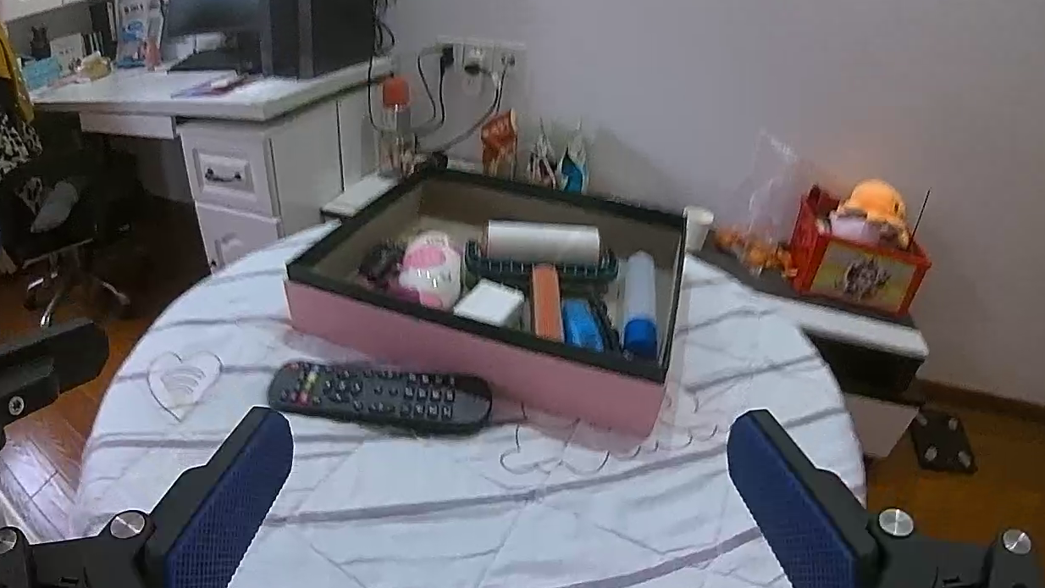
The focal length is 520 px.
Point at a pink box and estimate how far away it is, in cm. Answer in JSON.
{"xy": [616, 391], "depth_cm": 30.6}
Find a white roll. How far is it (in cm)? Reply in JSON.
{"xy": [527, 241], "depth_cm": 44.4}
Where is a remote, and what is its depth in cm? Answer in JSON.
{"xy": [428, 402], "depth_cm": 31.7}
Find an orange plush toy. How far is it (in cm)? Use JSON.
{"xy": [870, 215], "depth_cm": 94.4}
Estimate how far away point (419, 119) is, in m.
1.402
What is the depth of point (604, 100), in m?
1.220
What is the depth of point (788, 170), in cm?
104.6
